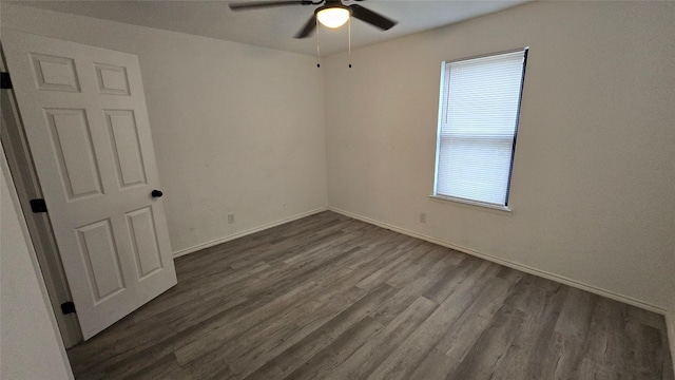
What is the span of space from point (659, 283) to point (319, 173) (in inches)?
156

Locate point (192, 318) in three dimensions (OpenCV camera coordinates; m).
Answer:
(-1.19, 1.05, 2.16)

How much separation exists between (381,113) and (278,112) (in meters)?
1.49

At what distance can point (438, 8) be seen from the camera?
240cm

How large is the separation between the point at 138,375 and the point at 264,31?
316 cm

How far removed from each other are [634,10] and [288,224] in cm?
414

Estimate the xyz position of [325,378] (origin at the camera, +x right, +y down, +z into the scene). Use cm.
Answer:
(-7, 116, 162)

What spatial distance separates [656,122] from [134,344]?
4.13m

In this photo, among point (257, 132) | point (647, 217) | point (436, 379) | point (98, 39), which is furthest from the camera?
point (257, 132)

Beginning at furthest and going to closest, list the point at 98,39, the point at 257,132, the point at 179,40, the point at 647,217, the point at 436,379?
the point at 257,132, the point at 179,40, the point at 98,39, the point at 647,217, the point at 436,379

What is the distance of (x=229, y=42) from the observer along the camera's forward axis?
127 inches

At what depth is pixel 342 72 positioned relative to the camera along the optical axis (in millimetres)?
4027

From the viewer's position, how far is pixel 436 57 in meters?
3.00

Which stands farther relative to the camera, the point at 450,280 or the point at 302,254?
the point at 302,254

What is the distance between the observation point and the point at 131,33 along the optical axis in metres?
2.60

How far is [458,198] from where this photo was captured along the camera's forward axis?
3.12 meters

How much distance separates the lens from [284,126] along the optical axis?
398 centimetres

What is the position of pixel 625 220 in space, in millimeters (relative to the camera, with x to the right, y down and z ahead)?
(2334, 243, 2137)

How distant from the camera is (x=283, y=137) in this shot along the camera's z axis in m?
4.00

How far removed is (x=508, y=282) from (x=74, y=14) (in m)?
4.63

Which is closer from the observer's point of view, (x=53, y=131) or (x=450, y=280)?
(x=53, y=131)

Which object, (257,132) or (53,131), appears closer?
(53,131)

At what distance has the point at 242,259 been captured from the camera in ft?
10.2
